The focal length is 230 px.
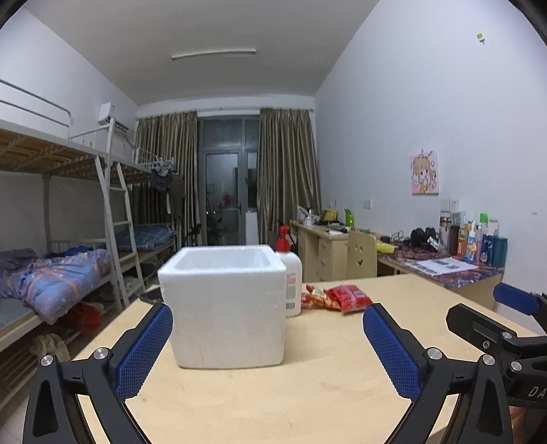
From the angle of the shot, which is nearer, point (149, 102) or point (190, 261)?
point (190, 261)

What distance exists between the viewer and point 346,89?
8.156 feet

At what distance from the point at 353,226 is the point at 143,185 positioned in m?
3.496

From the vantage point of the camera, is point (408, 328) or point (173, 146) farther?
point (173, 146)

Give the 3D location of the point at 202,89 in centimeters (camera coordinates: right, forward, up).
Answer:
(-123.1, 341.6, 239.2)

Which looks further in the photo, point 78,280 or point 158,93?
point 158,93

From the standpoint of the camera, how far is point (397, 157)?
1.678 metres

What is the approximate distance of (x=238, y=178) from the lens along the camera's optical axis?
396.5 centimetres

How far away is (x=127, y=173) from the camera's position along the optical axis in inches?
95.16

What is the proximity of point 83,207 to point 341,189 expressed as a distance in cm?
348.2

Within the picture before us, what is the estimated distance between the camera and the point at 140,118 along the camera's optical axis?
3.512 metres

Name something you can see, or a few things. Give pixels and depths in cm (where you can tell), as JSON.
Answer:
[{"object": "light wooden table", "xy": [302, 398], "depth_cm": 22.7}, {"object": "ladder", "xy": [117, 217]}, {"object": "wooden chair", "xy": [361, 254], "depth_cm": 118.6}, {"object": "white pump bottle", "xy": [291, 283]}, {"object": "white foam box", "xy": [227, 306], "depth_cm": 27.9}]

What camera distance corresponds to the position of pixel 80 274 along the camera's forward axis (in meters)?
1.007

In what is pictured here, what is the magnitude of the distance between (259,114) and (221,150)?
960mm

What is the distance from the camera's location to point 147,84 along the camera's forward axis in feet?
9.364

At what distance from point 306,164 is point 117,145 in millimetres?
3293

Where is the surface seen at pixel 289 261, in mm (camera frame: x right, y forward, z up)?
(33, 462, -80)

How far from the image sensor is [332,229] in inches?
93.22
